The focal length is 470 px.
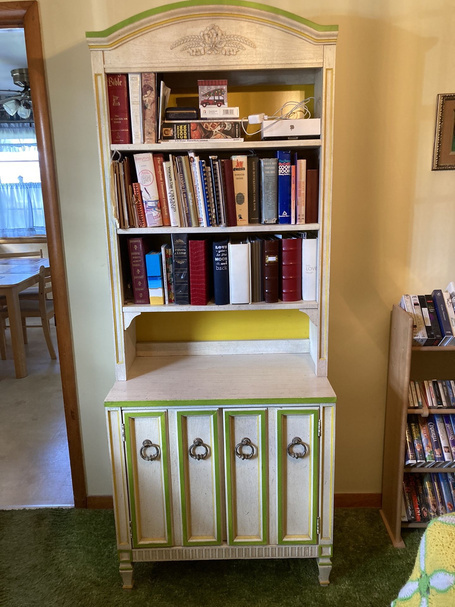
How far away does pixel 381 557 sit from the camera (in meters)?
1.96

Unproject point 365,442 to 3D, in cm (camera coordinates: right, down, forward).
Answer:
(65, 66, 224)

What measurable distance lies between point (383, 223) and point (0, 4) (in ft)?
5.90

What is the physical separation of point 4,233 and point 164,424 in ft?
18.6

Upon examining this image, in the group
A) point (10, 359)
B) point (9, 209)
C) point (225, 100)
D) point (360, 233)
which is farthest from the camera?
point (9, 209)

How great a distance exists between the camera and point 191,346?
210 cm

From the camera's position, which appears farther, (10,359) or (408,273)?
(10,359)

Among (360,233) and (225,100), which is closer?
(225,100)

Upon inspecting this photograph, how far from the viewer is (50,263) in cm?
205

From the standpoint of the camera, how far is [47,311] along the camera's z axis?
14.2 ft

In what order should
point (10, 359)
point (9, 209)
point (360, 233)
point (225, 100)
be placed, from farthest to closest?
point (9, 209)
point (10, 359)
point (360, 233)
point (225, 100)

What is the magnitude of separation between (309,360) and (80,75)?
151 centimetres

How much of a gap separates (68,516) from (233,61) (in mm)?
2103

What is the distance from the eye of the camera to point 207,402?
1.70 m

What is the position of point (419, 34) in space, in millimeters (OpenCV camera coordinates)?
(757, -1060, 1869)

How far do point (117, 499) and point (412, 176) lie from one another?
1753mm

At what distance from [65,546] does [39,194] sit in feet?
17.6

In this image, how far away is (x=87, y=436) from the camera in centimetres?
227

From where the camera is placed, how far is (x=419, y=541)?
203 centimetres

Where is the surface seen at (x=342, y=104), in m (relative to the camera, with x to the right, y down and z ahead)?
(0.47, -0.81, 1.93)

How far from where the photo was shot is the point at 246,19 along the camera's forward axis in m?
1.60

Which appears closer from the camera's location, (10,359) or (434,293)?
(434,293)

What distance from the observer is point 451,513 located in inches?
47.0
